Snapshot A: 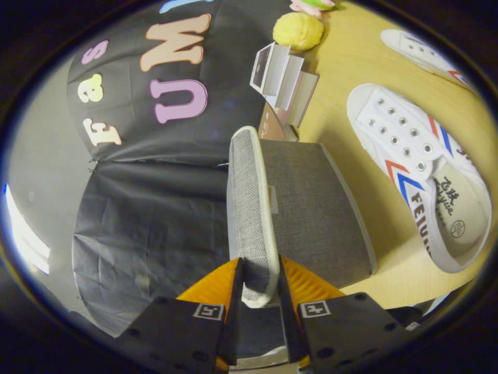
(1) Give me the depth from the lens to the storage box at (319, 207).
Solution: approximately 0.206 m
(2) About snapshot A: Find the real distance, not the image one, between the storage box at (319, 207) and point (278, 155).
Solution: approximately 0.108 m
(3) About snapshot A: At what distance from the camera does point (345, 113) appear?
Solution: approximately 0.244 m
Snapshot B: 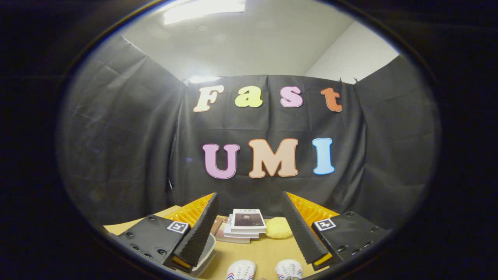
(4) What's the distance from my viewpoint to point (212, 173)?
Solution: approximately 0.980 m
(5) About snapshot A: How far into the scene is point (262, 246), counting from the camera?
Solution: approximately 0.125 m
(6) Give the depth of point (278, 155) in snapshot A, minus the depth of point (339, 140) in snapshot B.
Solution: -0.622 m
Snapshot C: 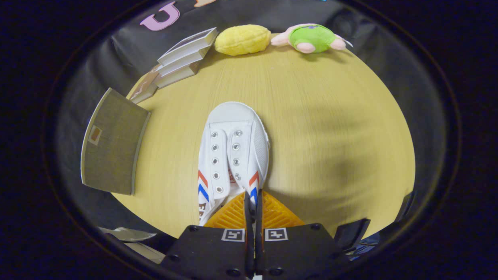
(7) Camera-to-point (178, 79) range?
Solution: approximately 0.335 m
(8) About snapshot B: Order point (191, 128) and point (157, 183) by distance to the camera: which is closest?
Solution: point (157, 183)
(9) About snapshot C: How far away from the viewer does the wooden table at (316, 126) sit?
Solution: approximately 0.197 m
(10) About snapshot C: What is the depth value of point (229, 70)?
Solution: approximately 0.301 m
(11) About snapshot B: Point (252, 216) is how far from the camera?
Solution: approximately 0.601 m
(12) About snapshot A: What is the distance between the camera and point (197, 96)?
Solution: approximately 0.740 m
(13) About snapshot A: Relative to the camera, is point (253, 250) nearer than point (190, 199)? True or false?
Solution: true
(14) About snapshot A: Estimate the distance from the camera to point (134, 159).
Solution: approximately 1.066 m
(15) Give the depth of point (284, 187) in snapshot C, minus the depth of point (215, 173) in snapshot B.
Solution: -0.803 m
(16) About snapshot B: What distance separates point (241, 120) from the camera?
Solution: approximately 1.037 m
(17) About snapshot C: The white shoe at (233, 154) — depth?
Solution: approximately 0.154 m
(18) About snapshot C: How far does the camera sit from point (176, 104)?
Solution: approximately 0.299 m
